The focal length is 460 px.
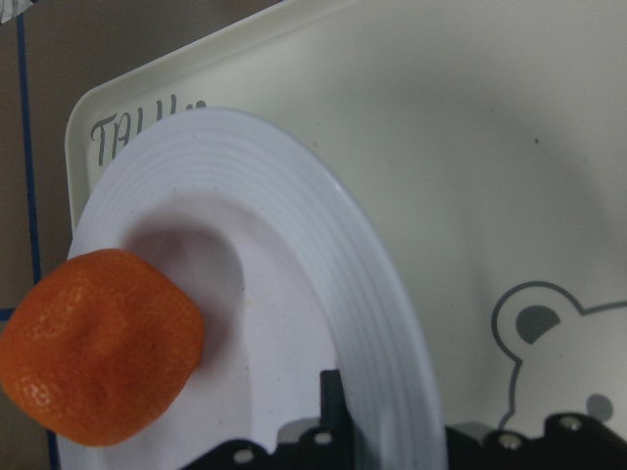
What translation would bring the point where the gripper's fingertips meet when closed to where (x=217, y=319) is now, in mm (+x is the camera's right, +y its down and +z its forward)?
(-54, -21, 36)

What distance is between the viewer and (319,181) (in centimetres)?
13.4

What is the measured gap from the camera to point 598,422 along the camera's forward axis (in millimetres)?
108

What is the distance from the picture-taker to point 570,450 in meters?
0.100

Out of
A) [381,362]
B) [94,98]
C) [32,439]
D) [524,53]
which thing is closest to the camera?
[381,362]

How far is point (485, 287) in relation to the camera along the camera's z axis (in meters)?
0.195

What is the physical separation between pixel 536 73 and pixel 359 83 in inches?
3.11

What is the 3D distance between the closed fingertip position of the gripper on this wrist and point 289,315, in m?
0.036

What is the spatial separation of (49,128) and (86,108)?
5.2 centimetres

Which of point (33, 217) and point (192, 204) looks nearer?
point (192, 204)

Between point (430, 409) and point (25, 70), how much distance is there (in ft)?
1.293

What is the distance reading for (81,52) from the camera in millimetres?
324

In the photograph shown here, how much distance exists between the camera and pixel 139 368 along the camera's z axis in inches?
6.82

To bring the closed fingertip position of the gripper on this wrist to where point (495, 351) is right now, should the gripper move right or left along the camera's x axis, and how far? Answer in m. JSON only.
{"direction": "right", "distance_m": 0.065}

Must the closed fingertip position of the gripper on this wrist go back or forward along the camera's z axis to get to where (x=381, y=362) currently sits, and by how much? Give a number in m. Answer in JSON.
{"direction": "back", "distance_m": 0.034}

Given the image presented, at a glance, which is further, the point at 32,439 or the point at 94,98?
the point at 32,439

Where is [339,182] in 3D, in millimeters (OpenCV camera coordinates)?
(7, -15, 132)

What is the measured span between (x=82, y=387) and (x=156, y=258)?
0.063 m

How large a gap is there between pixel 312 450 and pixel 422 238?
0.123m

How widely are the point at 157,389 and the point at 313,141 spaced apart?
0.450 feet

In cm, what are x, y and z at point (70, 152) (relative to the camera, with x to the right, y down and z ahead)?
(-17.1, -5.8, 31.7)

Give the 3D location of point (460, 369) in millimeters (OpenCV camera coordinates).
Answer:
(64, 59, 200)

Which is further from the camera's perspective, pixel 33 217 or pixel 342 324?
pixel 33 217

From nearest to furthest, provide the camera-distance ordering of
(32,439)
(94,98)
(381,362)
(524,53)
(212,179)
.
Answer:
(381,362) → (212,179) → (524,53) → (94,98) → (32,439)

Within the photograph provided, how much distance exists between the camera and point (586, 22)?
180mm

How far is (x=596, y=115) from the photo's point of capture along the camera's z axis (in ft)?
0.582

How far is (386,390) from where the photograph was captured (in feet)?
0.405
